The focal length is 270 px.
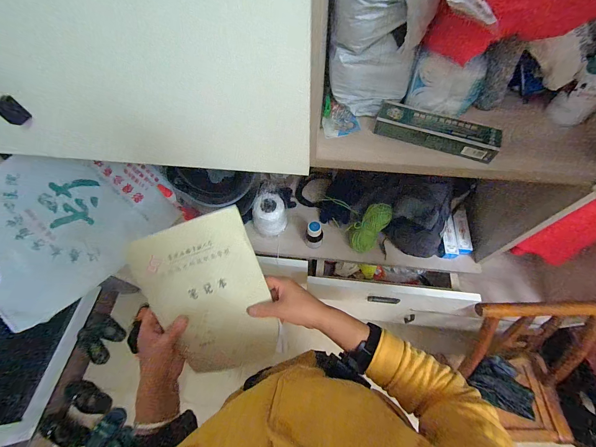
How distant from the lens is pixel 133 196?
631mm

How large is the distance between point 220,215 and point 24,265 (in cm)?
49.7

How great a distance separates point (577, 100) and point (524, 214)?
8.35 inches

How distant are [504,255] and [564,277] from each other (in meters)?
0.18

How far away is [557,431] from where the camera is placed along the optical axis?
35.00 inches

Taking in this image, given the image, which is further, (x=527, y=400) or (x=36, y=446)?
(x=36, y=446)

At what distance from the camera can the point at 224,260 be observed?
0.42 meters

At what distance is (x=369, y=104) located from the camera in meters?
0.40

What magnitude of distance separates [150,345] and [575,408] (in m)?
1.41

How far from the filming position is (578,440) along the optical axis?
2.968 feet

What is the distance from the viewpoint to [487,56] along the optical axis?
1.088 ft

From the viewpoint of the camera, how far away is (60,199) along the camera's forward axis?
1.913ft

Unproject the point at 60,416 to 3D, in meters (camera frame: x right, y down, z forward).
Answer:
(-1.081, 0.875, 1.207)

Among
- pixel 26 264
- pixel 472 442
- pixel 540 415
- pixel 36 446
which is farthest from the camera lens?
pixel 36 446

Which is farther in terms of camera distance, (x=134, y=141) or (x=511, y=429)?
(x=511, y=429)

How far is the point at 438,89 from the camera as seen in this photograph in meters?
0.37

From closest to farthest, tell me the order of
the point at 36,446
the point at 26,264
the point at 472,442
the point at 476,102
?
1. the point at 472,442
2. the point at 476,102
3. the point at 26,264
4. the point at 36,446

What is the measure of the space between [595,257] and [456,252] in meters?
0.62

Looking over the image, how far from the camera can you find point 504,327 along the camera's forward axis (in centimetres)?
82.7

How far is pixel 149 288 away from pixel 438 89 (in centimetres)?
51.6

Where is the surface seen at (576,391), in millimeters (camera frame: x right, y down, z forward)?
(1001, 604, 956)

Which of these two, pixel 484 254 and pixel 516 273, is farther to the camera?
pixel 516 273

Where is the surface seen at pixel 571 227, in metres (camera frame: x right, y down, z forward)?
(0.904, 0.013, 0.879)
